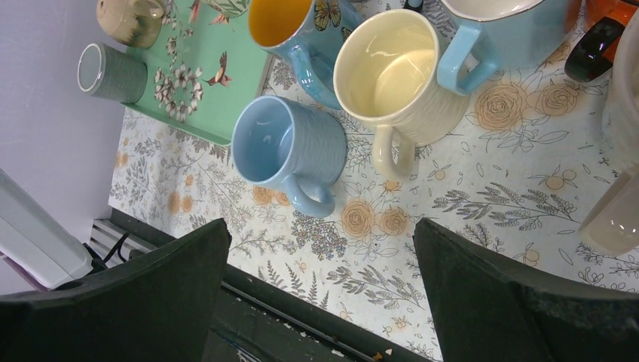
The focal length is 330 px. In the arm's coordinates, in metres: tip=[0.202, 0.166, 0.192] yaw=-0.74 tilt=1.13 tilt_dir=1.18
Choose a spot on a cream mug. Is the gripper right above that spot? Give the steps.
Cream mug: at (389, 92)
Where the gripper would land: (442, 227)
Offset right in the image ≈ -0.044 m
Offset up in the image ≈ 0.139 m
Image right, in the arm's axes = (cos(yaw), sin(yaw)) = (cos(-0.74), sin(-0.74)) = (0.738, -0.674)
Image up, in the arm's axes = (-sin(yaw), cos(yaw)) = (0.674, 0.738)
Move = offset right × image right + offset up × image up = -0.044 × (0.738, -0.674) + 0.139 × (0.674, 0.738) = (0.061, 0.132) m
Goal = tip + move = (0.202, 0.166) + (0.061, 0.132) = (0.263, 0.298) m
Length of the move = √(0.061² + 0.132²) = 0.145 m
Lined up (within 0.02 m)? 0.145 ≥ 0.02, so no
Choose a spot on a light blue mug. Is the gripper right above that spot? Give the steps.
Light blue mug: at (309, 145)
Where the gripper would land: (442, 227)
Offset right in the image ≈ -0.102 m
Offset up in the image ≈ 0.079 m
Image right, in the arm's axes = (cos(yaw), sin(yaw)) = (cos(-0.74), sin(-0.74)) = (0.738, -0.674)
Image up, in the arm's axes = (-sin(yaw), cos(yaw)) = (0.674, 0.738)
Move = offset right × image right + offset up × image up = -0.102 × (0.738, -0.674) + 0.079 × (0.674, 0.738) = (-0.022, 0.127) m
Goal = tip + move = (0.202, 0.166) + (-0.022, 0.127) = (0.180, 0.293) m
Length of the move = √((-0.022)² + 0.127²) = 0.129 m
Lined up (within 0.02 m)? 0.129 ≥ 0.02, so no
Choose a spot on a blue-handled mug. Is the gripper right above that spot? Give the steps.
Blue-handled mug: at (300, 29)
Where the gripper would land: (442, 227)
Offset right in the image ≈ -0.073 m
Offset up in the image ≈ 0.163 m
Image right, in the arm's axes = (cos(yaw), sin(yaw)) = (cos(-0.74), sin(-0.74)) = (0.738, -0.674)
Image up, in the arm's axes = (-sin(yaw), cos(yaw)) = (0.674, 0.738)
Move = offset right × image right + offset up × image up = -0.073 × (0.738, -0.674) + 0.163 × (0.674, 0.738) = (0.056, 0.169) m
Goal = tip + move = (0.202, 0.166) + (0.056, 0.169) = (0.258, 0.335) m
Length of the move = √(0.056² + 0.169²) = 0.178 m
Lined up (within 0.02 m)? 0.178 ≥ 0.02, so no
